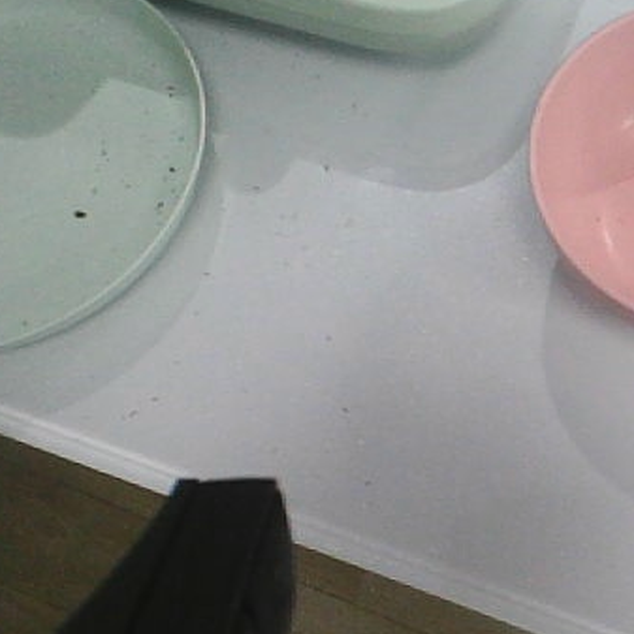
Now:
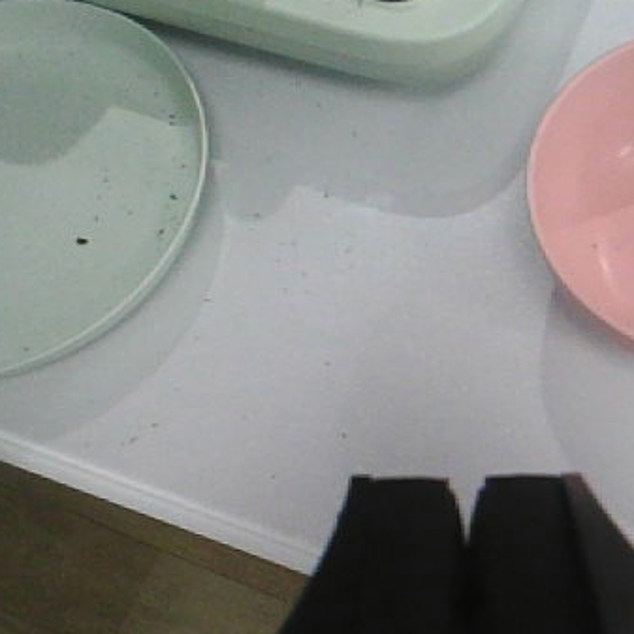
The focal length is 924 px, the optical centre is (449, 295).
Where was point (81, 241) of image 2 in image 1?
[80, 214]
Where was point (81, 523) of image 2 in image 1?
[84, 500]
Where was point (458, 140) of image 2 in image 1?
[459, 112]
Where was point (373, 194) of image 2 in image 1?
[374, 167]
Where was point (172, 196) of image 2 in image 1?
[170, 169]
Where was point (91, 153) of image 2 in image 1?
[89, 125]
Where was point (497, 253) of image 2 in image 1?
[499, 226]
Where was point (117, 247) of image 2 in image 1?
[116, 220]
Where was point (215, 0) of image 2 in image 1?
out of view
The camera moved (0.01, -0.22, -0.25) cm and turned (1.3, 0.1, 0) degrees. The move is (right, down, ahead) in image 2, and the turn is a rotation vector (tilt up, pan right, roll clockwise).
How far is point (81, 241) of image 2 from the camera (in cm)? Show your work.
In image 1: (80, 214)
Lens distortion: small
With the camera's turn undone = (80, 214) rotated by (-1.3, -0.1, 0) degrees = (79, 235)
Parallax in y = 235 - 241 = -6 px, too small to triangulate
Depth ≈ 38.6 cm
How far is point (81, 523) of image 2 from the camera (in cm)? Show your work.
In image 1: (84, 500)
Lens distortion: small
With the camera's turn undone = (84, 500) rotated by (-1.3, -0.1, 0) degrees = (80, 522)
Parallax in x = 80 - 81 = -1 px, too small to triangulate
Depth ≈ 113.0 cm
